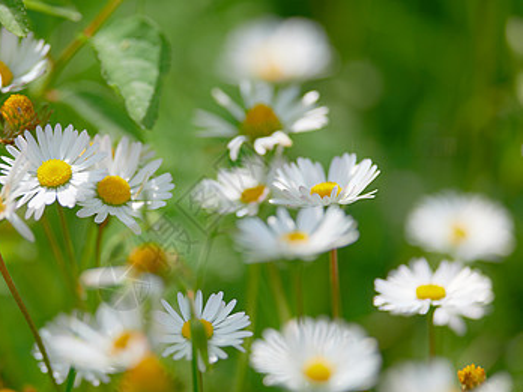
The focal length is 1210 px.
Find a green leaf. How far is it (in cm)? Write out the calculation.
Position in the image: (134, 63)
Endpoints: (125, 18), (149, 126)
Apparent size = √((149 − 125)² + (126 − 18)²) = 111 px
Actual size ≈ 2.2 cm
Distance = focal length × actual size ÷ apparent size = 1210 × 2.2 ÷ 111 = 24.0 cm
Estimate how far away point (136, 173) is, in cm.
22.5
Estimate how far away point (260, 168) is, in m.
0.237
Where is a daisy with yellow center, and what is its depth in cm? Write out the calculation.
Position in the image: (262, 117)
Endpoints: (197, 125), (326, 110)
Apparent size = √((326 − 197)² + (125 − 110)²) = 130 px
Actual size ≈ 2.7 cm
Distance = focal length × actual size ÷ apparent size = 1210 × 2.7 ÷ 130 = 25.1 cm
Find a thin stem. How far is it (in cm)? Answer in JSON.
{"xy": [23, 310], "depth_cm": 20.7}
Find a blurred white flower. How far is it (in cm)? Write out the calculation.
Position in the image: (317, 358)
Endpoints: (251, 353), (380, 362)
Apparent size = √((380 − 251)² + (362 − 353)²) = 129 px
Actual size ≈ 2.1 cm
Distance = focal length × actual size ÷ apparent size = 1210 × 2.1 ÷ 129 = 19.7 cm
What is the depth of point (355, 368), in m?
0.192
